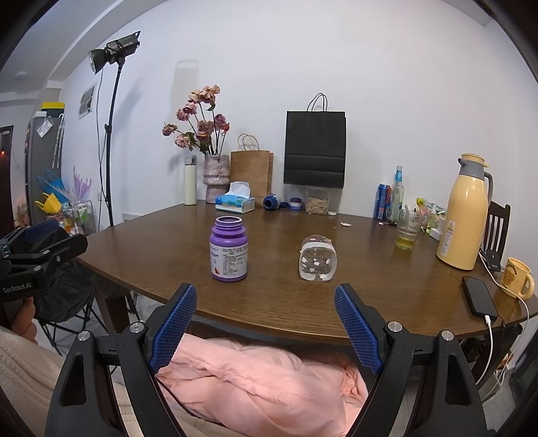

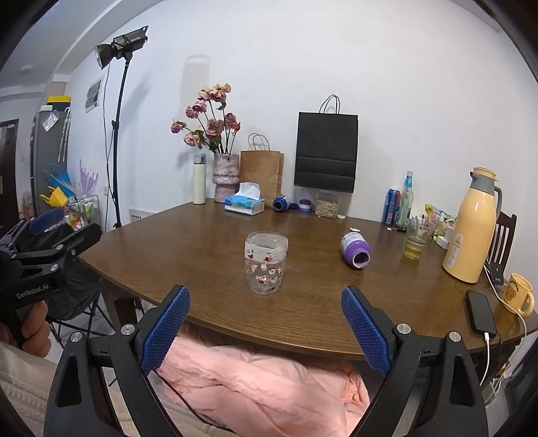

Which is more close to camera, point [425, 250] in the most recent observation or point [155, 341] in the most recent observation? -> Point [155, 341] in the most recent observation.
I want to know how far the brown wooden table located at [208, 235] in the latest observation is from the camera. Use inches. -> 22 inches.
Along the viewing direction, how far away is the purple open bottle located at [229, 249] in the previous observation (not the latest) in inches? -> 12 inches.
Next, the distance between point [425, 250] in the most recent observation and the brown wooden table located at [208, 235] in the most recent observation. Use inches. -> 28 inches.
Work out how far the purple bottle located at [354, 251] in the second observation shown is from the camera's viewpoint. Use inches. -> 16 inches.
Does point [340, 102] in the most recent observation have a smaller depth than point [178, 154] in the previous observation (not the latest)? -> Yes.
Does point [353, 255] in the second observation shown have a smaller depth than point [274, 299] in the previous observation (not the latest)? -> No.
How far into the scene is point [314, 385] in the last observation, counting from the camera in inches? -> 9 inches.
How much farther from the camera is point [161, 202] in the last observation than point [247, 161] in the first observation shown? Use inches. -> 11 inches.
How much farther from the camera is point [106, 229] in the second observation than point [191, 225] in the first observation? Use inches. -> 35 inches.
